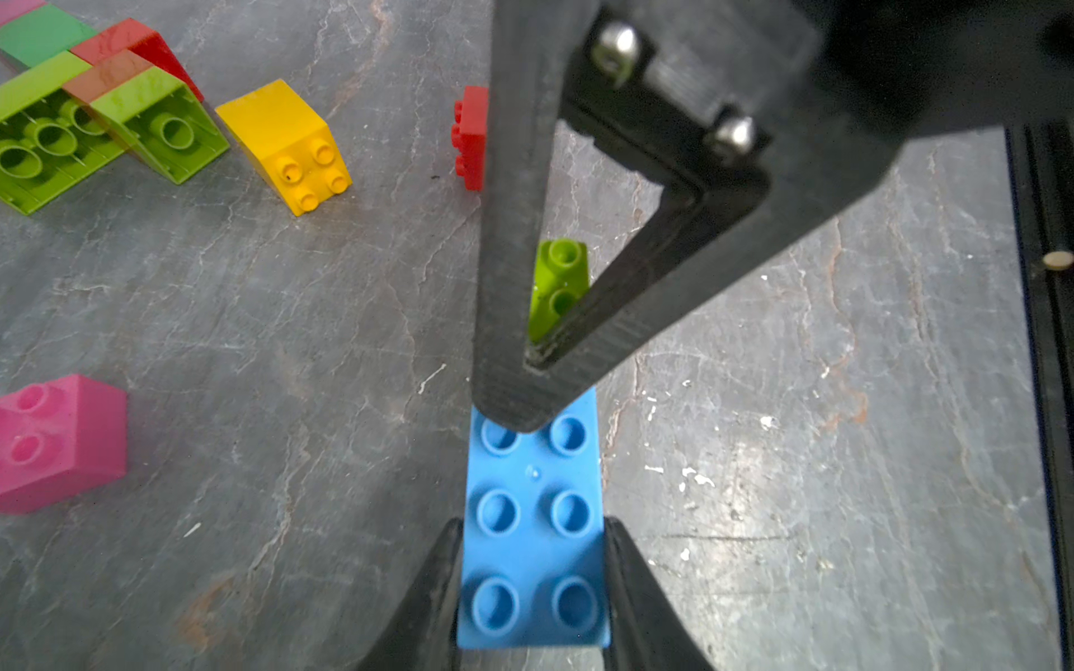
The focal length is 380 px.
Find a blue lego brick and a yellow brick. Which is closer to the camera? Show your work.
Blue lego brick: at (532, 482), depth ≈ 8.7 cm
Yellow brick: at (284, 144), depth ≈ 15.9 cm
Depths: 8.7 < 15.9
Closer: blue lego brick
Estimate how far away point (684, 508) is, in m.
0.143
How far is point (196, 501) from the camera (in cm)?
13.2
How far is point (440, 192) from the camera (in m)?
0.196
